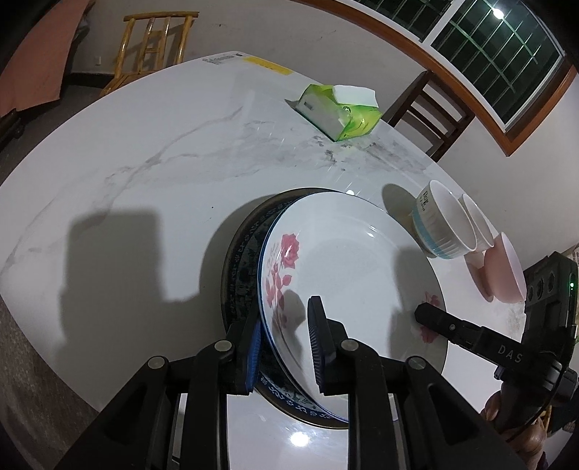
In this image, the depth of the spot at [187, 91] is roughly 274 millimetres.
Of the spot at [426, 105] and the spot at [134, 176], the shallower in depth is the spot at [134, 176].
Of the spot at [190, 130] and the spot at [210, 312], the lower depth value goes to the spot at [210, 312].
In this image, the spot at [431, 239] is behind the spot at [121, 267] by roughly 113 millimetres.
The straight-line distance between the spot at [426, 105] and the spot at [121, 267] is 1251 millimetres.
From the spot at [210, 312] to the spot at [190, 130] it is 207 millimetres.
